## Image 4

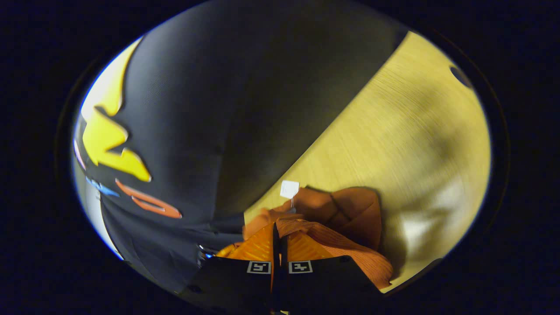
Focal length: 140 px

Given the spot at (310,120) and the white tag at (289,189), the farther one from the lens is the white tag at (289,189).
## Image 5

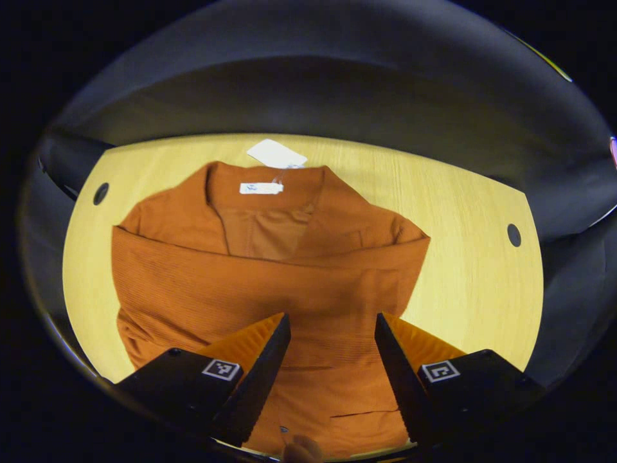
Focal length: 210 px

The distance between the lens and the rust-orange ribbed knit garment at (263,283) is 0.204 m.
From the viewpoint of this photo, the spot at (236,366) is 0.068 m away.
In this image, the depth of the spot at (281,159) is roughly 0.280 m.
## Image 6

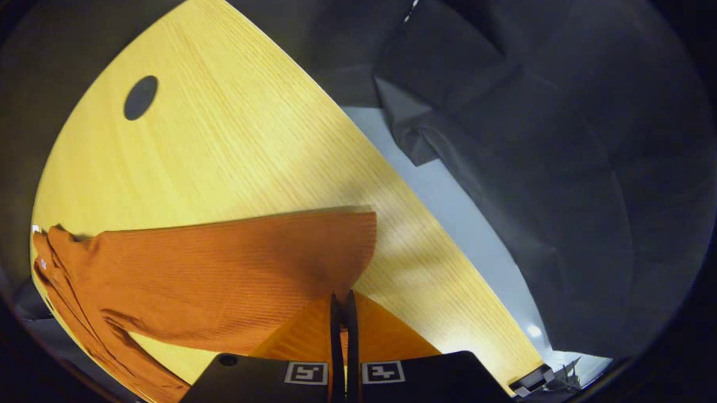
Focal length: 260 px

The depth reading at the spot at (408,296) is 0.166 m.
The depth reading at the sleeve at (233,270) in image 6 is 0.164 m.
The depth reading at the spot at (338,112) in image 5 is 0.217 m.
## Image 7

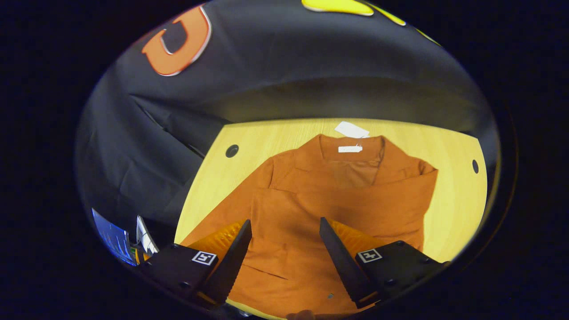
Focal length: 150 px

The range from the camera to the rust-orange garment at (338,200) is 0.258 m.
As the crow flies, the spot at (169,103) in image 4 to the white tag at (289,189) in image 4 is 0.342 m.
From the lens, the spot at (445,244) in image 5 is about 0.240 m away.
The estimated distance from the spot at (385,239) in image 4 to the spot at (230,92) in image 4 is 0.300 m.
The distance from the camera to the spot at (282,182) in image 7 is 0.325 m.
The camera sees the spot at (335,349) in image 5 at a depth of 0.183 m.
